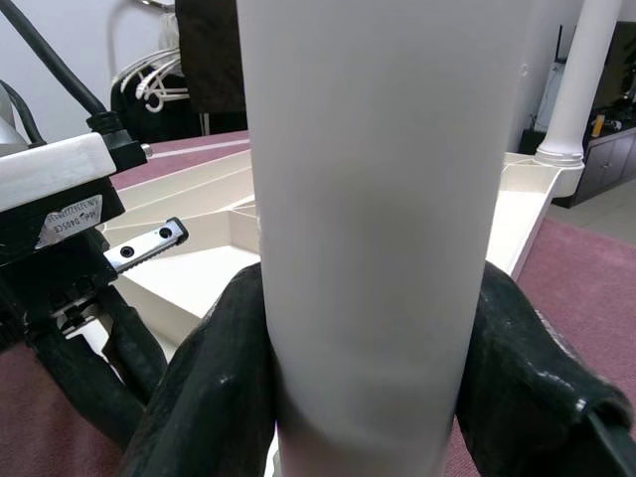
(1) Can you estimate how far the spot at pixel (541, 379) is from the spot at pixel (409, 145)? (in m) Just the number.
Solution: 0.036
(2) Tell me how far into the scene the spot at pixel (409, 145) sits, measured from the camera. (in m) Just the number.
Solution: 0.051
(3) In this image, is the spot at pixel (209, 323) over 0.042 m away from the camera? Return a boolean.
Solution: true
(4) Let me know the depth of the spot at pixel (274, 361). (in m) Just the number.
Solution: 0.066
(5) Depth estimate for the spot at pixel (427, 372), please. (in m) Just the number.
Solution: 0.060
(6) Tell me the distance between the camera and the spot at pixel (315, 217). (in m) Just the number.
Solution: 0.055
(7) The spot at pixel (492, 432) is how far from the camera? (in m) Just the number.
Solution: 0.061
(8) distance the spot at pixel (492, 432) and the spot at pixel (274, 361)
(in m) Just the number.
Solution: 0.036
